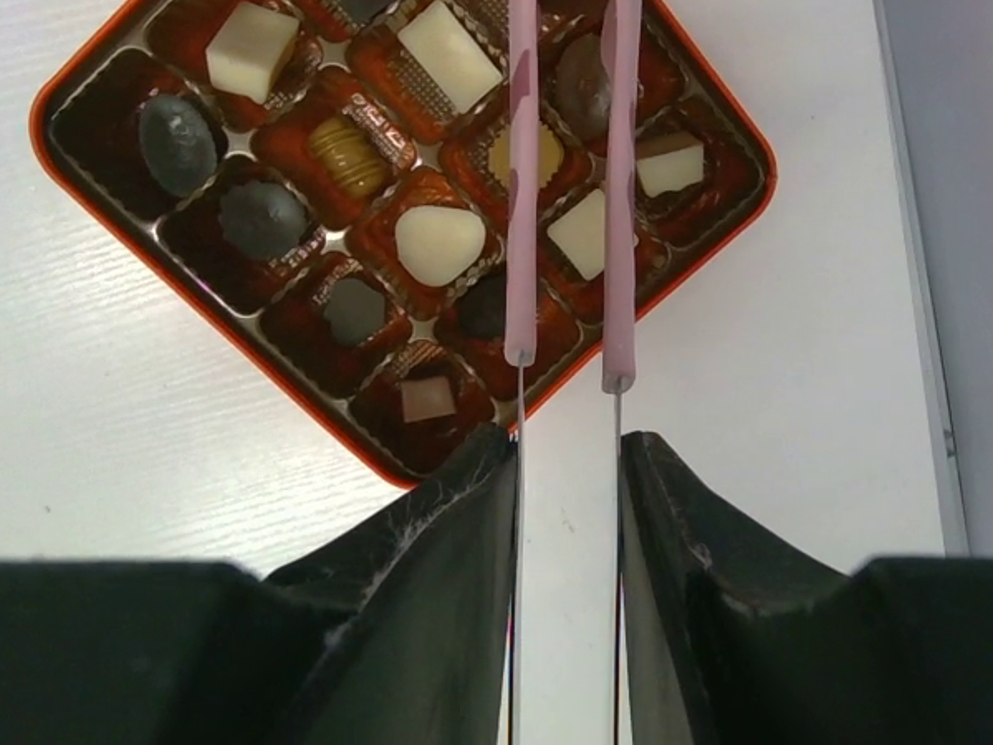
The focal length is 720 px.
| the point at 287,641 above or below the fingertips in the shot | below |
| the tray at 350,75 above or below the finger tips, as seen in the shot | above |
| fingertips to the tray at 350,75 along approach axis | 16.1 centimetres |
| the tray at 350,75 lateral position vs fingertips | left 8.2 centimetres |
